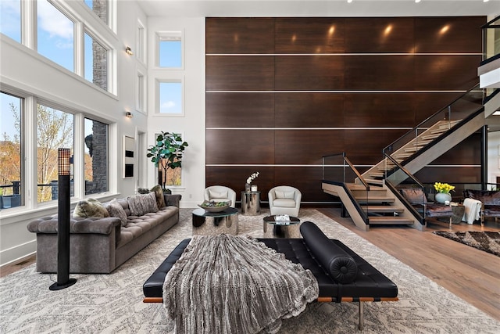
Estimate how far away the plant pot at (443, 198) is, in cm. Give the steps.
Edges: (434, 198), (451, 198)
Physical size ≈ 38.5 cm
Size in pixels = 451 − 434 = 17 px
Focal length ≈ 230 px
Depth = focal length × physical size ÷ size in pixels = 230 × 38.5 ÷ 17 = 520.9 cm
